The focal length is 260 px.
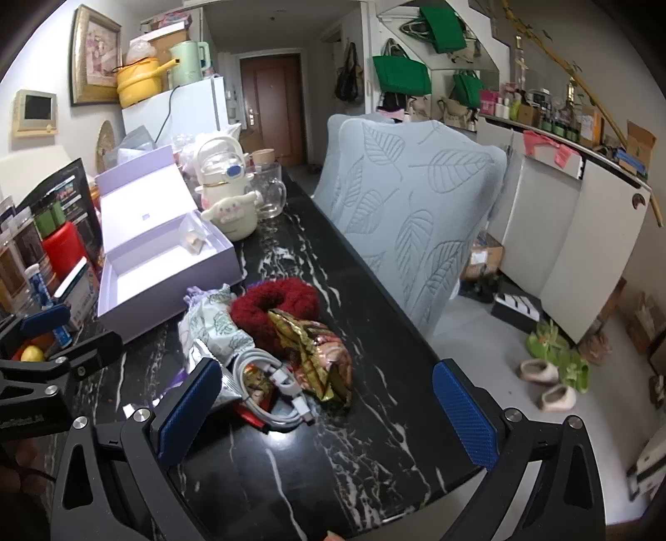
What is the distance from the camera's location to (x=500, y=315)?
1157 mm

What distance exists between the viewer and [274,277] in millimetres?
368

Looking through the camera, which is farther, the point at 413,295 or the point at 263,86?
the point at 263,86

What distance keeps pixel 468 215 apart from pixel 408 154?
0.21 m

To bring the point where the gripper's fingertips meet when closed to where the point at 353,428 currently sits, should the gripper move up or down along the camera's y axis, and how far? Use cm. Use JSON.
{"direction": "down", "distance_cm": 8.8}

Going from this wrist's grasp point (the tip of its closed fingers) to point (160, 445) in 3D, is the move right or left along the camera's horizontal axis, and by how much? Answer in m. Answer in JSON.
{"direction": "left", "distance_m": 0.052}

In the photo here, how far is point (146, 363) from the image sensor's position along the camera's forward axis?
24.8 cm

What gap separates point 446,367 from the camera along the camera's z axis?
0.10m

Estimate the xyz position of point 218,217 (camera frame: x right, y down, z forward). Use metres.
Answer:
(-0.185, -0.112, 0.395)

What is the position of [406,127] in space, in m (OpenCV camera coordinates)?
(0.174, -0.345, 0.471)

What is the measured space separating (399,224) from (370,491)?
0.43m

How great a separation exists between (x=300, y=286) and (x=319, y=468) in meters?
0.18

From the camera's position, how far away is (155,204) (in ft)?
1.46

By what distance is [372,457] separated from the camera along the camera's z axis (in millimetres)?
174

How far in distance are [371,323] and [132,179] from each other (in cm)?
64.9

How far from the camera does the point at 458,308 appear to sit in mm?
1289

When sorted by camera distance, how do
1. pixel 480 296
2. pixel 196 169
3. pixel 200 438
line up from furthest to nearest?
1. pixel 480 296
2. pixel 196 169
3. pixel 200 438

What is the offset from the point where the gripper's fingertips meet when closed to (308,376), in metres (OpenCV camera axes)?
(-0.017, 0.038, 0.067)

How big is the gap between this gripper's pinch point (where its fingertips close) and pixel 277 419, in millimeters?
107

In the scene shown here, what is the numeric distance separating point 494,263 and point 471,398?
1654 mm

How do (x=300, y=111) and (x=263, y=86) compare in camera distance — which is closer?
(x=263, y=86)

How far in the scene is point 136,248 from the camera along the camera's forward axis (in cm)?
40.4

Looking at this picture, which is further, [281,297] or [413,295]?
[413,295]

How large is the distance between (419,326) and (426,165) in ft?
0.97

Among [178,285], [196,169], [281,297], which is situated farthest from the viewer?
[196,169]

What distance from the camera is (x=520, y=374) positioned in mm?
905

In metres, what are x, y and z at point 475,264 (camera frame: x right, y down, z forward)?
(0.874, -0.115, 1.335)
